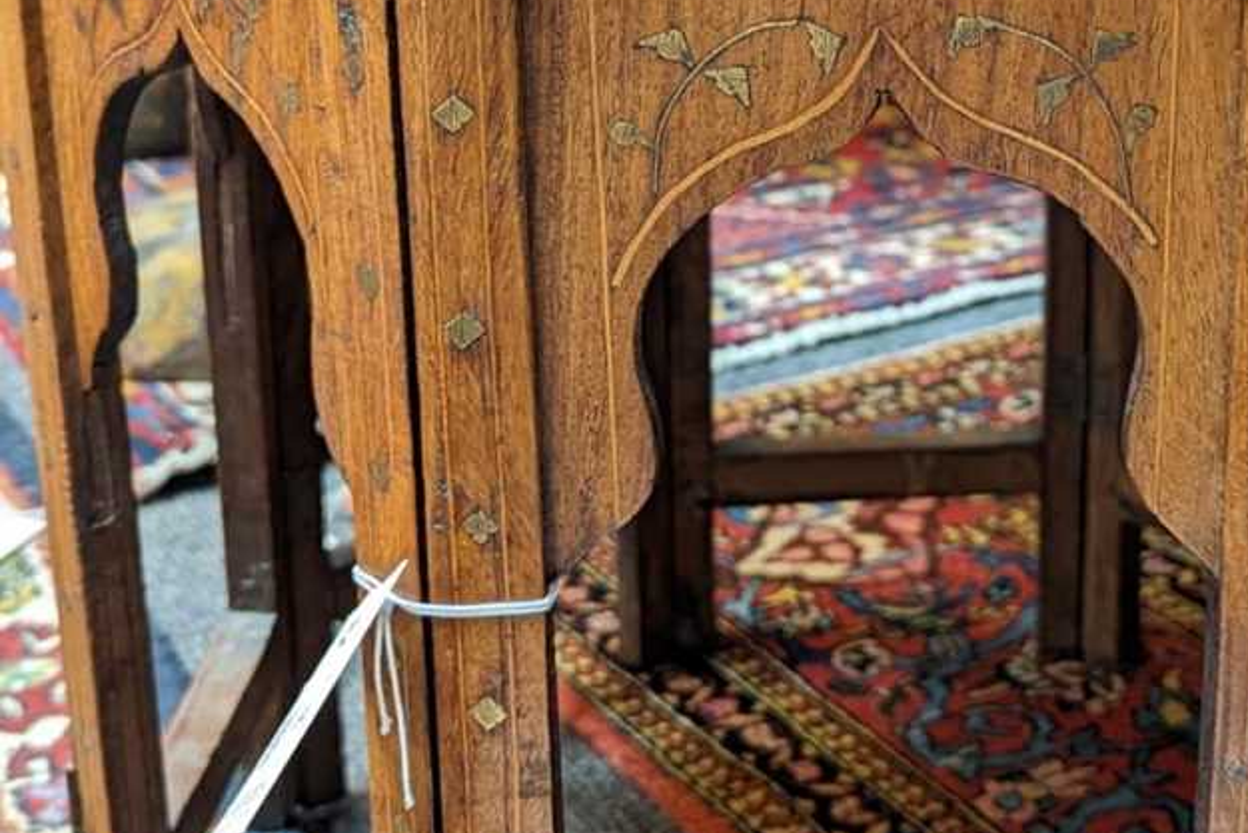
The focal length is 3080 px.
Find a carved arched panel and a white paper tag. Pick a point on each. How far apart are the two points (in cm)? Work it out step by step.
Carved arched panel: pixel (809, 72), depth ≈ 71.2 cm
White paper tag: pixel (300, 716), depth ≈ 75.0 cm
Offset across the image ≈ 19.9 cm
Depth offset = 75.0 - 71.2 = 3.8 cm
Straight-line distance = √(offset across the image² + depth offset²) = √(19.9² + 3.8²) = 20.3 cm
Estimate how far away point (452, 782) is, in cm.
75.6
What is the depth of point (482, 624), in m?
0.745
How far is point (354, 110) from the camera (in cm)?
71.5
